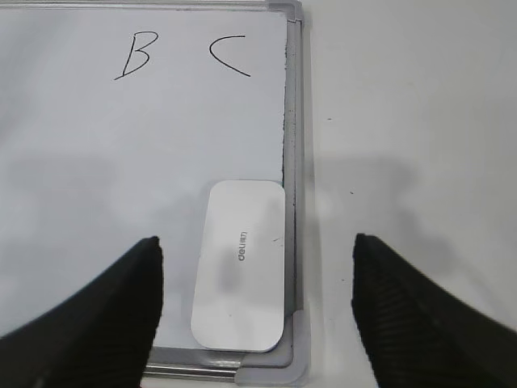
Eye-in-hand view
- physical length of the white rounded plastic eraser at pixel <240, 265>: 13 centimeters
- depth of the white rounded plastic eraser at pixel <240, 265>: 28 centimeters
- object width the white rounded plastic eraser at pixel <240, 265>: 6 centimeters
